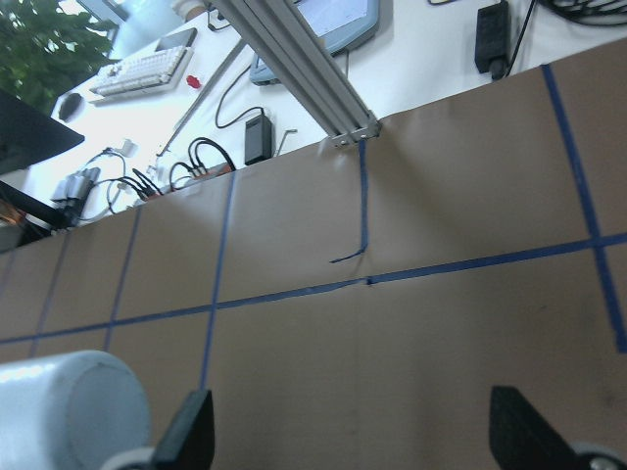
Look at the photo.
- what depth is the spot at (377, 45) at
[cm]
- 83 centimetres.
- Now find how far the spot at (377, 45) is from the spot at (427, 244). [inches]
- 18 inches.
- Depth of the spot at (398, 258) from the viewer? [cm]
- 53 centimetres.
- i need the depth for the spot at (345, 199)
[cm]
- 61 centimetres.
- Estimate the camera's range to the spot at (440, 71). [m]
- 0.72 metres.
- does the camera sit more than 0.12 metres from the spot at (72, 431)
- Yes.
